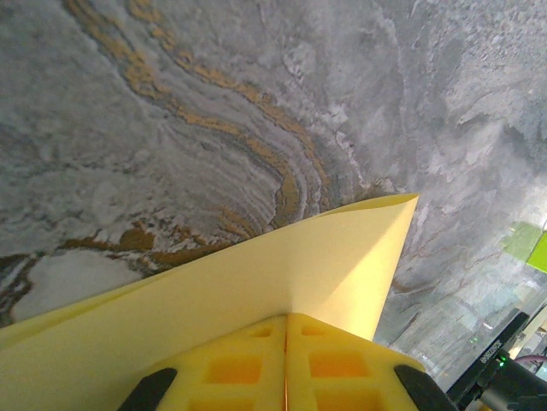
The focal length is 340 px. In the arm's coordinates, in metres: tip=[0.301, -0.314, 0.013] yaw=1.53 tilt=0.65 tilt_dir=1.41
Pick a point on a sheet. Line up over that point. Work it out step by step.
Sheet: at (257, 277)
Spot straight below the gripper: (281, 330)
Error right in the image ≈ -0.008 m
Error up in the image ≈ 0.026 m
Image right, in the arm's axes = (cos(yaw), sin(yaw)) = (cos(1.53), sin(1.53)) = (0.041, 0.999)
Image up, in the arm's axes = (-sin(yaw), cos(yaw)) = (-0.999, 0.041)
Move = error right × image right + error up × image up = -0.008 × (0.041, 0.999) + 0.026 × (-0.999, 0.041) = (-0.026, -0.007) m
Goal = tip + move = (0.301, -0.314) + (-0.026, -0.007) = (0.275, -0.321) m
Distance to move = √((-0.026)² + (-0.007)²) = 0.027 m
Lined up already (within 0.02 m)? 0.027 ≥ 0.02, so no
